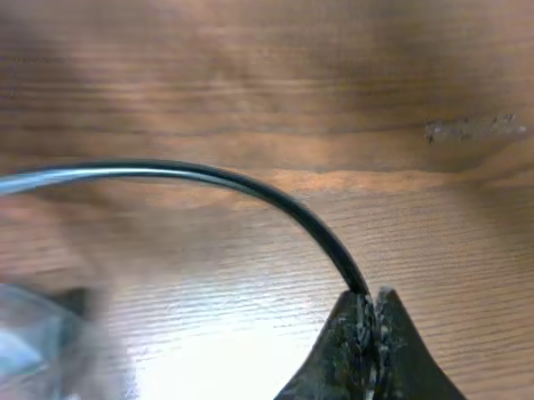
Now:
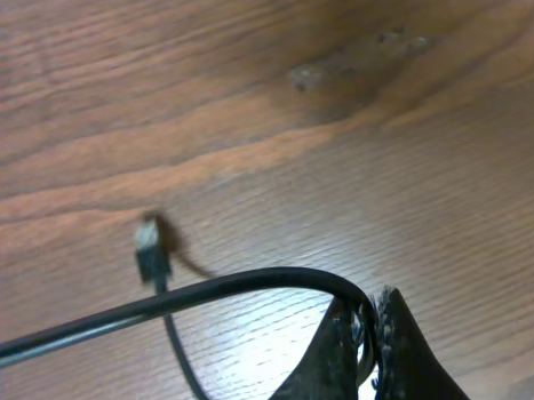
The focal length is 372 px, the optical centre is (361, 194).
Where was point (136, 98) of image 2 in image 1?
[305, 114]
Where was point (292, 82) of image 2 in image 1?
[425, 134]
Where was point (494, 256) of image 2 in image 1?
out of view
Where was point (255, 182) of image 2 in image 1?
[378, 202]
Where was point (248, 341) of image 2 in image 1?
hidden
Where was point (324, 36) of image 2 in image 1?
[455, 107]
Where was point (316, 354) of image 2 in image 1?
on the gripper
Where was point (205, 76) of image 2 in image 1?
[361, 112]
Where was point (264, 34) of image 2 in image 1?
[412, 94]
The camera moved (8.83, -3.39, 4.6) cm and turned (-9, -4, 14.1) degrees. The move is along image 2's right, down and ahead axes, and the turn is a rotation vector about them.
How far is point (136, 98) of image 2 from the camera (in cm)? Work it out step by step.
Match in image 1: (305, 114)
Lens distortion: small
With the camera's turn undone = (305, 114) rotated by (9, 4, -14.1) degrees = (304, 66)
Disparity in x = 304 − 136 = 168 px
Pixels from centre = 304 − 361 = -57 px
Depth = (focal length × move right − pixels from centre × move ahead) ÷ disparity = (372 × 8.83 − (-57) × 4.6) ÷ 168 = (3284.76 − (-262.2)) ÷ 168 = 3546.96 ÷ 168 = 21.1 cm
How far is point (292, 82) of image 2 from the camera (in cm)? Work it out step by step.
Match in image 1: (425, 134)
Lens distortion: small
With the camera's turn undone = (425, 134) rotated by (9, 4, -14.1) degrees = (430, 53)
Disparity in x = 430 − 292 = 138 px
Pixels from centre = 430 − 361 = 69 px
Depth = (focal length × move right − pixels from centre × move ahead) ÷ disparity = (372 × 8.83 − 69 × 4.6) ÷ 138 = (3284.76 − 317.4) ÷ 138 = 2967.36 ÷ 138 = 21.5 cm
